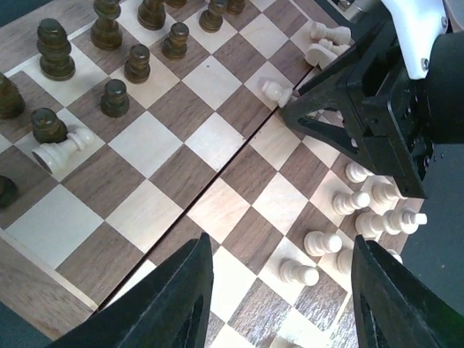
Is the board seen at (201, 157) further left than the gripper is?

Yes

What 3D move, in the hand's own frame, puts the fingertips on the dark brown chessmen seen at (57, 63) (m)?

It's 0.121 metres to the left, 0.029 metres up and 0.108 metres forward.

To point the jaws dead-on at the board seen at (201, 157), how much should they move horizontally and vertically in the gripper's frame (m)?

In the gripper frame, pointing the fingers straight at the board seen at (201, 157) calls for a shift of 0.052 metres to the left and 0.033 metres down.

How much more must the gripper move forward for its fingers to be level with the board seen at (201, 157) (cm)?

11.6 centimetres.

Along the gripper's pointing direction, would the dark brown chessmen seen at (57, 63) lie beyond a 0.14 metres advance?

No

